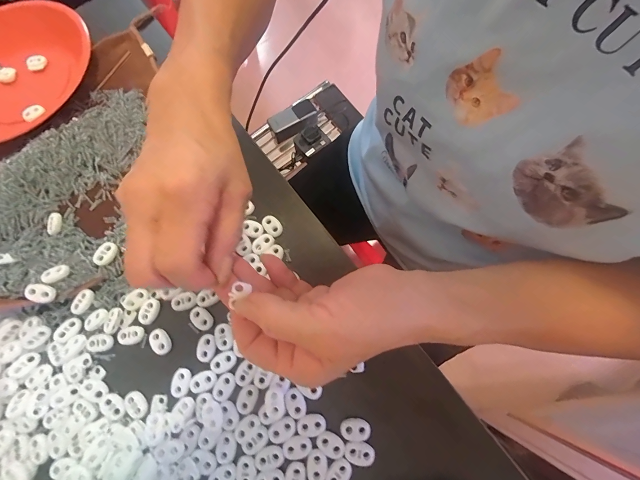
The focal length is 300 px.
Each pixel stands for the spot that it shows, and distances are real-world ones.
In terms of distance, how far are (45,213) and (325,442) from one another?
34.3 centimetres

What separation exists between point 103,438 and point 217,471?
0.096 metres

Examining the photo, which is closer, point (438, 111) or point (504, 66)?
point (504, 66)

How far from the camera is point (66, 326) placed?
0.869 ft

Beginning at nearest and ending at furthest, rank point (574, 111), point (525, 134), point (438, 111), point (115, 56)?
point (574, 111)
point (525, 134)
point (438, 111)
point (115, 56)

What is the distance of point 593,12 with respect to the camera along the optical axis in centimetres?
14.5

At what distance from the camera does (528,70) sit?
0.174 meters

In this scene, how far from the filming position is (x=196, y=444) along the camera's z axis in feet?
0.776

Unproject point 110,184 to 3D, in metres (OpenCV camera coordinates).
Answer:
(-0.216, -0.057, 0.304)

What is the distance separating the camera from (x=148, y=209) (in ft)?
0.526

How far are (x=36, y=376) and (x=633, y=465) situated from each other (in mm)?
891

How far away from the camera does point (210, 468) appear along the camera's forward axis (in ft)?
0.759

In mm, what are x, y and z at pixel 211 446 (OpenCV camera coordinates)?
(-86, 165, 235)

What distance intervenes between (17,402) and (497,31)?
45.1cm

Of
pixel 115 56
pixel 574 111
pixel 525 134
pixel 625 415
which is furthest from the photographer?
pixel 625 415

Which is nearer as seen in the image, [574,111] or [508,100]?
[574,111]

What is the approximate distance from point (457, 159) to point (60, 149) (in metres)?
0.383

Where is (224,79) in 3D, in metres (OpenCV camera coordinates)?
(-0.067, -0.112, 0.206)

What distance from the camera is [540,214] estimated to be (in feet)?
0.654

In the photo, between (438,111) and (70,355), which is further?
(70,355)

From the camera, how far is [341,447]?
0.229m

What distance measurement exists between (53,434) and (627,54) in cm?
45.7

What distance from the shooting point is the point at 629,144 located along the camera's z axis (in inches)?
5.90
